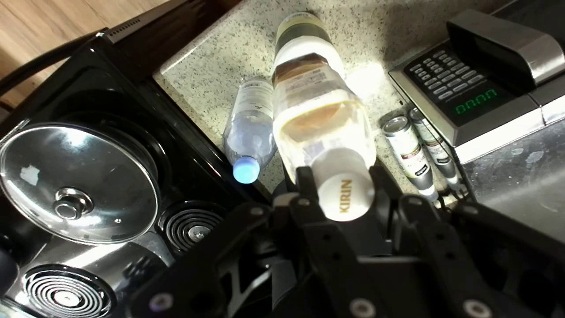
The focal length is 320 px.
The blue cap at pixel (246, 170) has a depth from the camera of 39.2 centimetres.
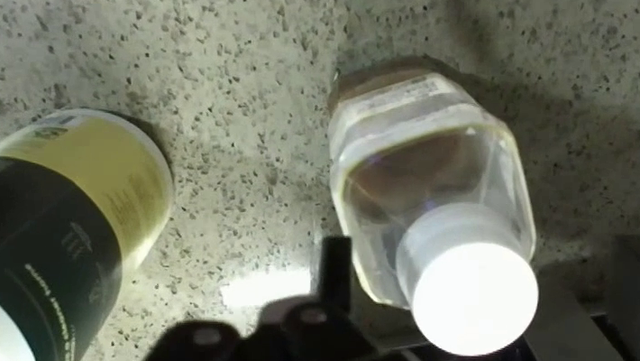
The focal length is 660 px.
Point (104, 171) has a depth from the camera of 28.6 centimetres.
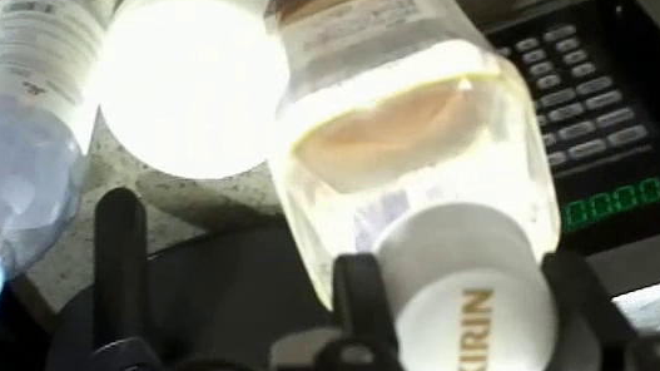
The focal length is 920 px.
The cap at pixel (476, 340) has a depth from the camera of 16.3 centimetres.
